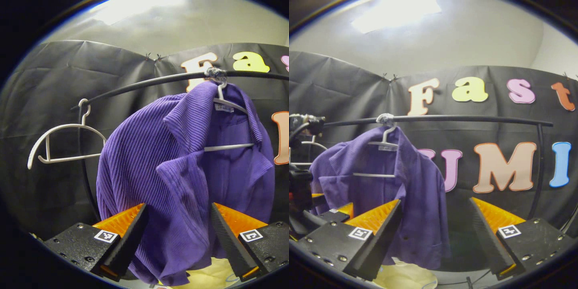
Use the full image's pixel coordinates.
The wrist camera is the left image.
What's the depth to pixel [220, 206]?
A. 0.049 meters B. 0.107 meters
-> B
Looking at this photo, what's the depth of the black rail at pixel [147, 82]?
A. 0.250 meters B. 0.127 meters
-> A
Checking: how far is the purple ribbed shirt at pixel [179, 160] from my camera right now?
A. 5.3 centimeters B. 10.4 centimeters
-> B
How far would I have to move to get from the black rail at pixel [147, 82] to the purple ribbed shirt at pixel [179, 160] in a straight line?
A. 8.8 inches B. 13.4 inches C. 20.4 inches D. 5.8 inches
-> A
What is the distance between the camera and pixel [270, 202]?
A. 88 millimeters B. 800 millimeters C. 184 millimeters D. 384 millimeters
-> C
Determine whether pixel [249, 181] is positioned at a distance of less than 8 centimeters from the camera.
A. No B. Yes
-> A
